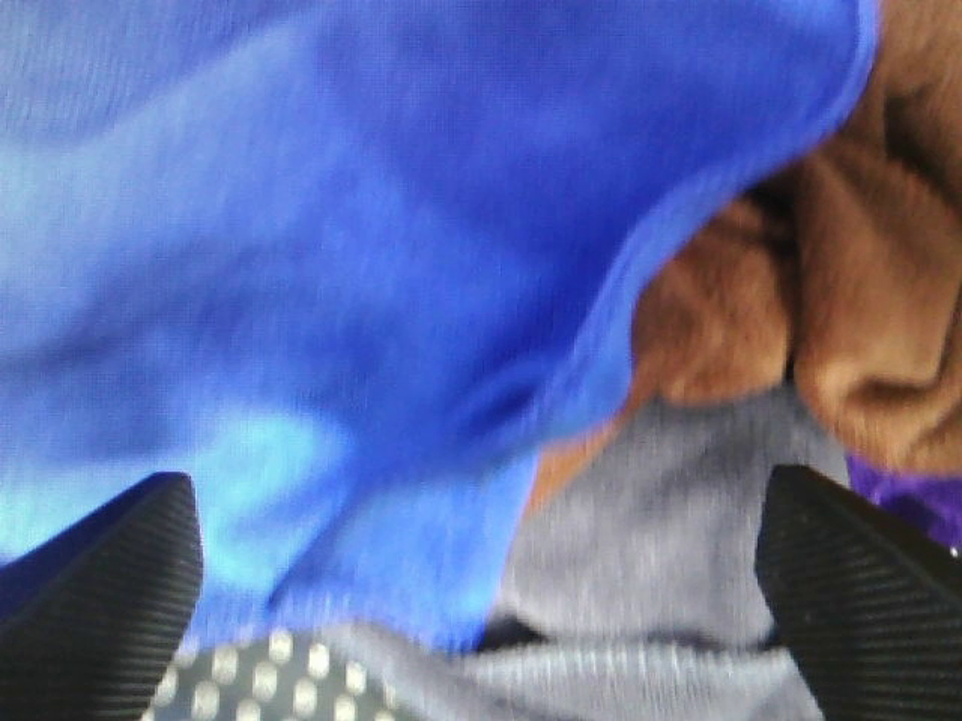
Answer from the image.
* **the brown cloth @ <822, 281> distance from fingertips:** 0.077 m.
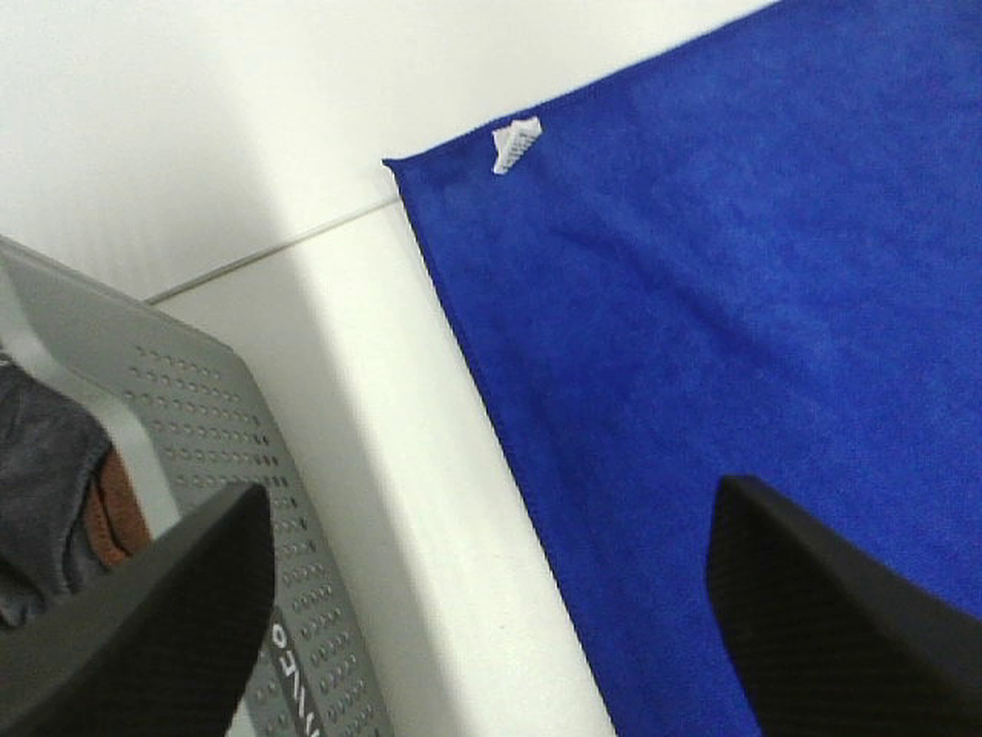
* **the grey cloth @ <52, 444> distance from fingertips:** 0.296 m.
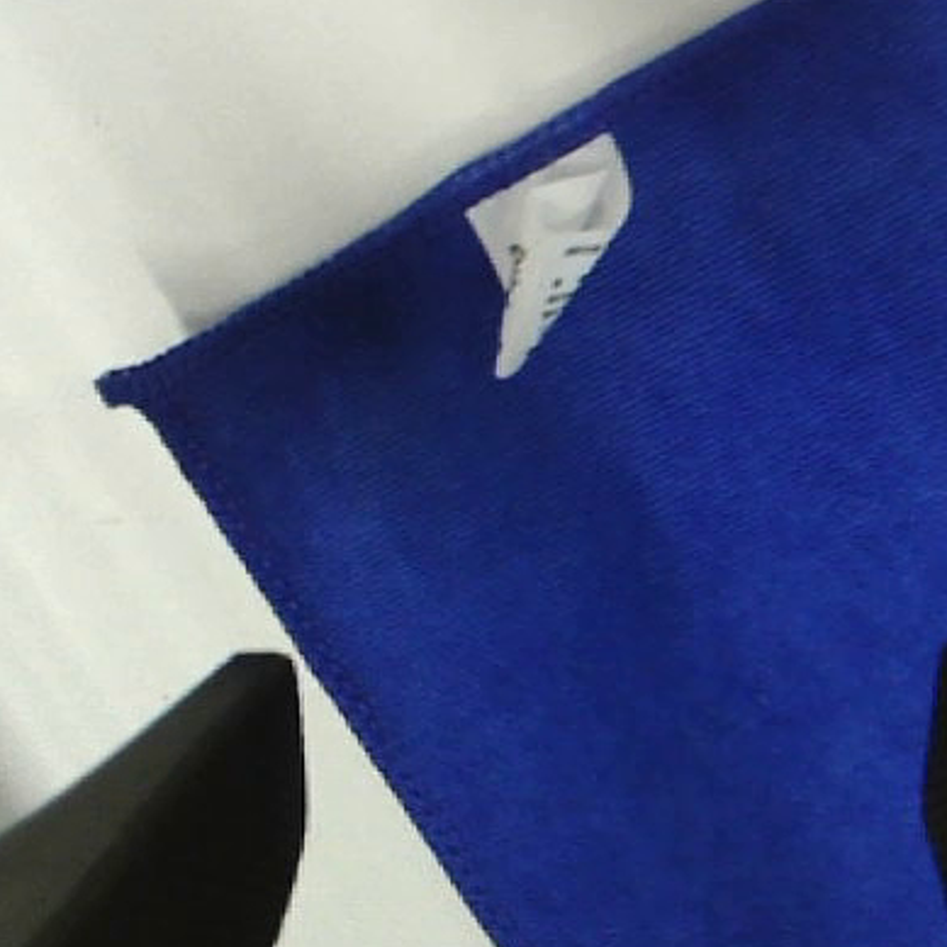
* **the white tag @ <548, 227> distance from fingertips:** 0.089 m.
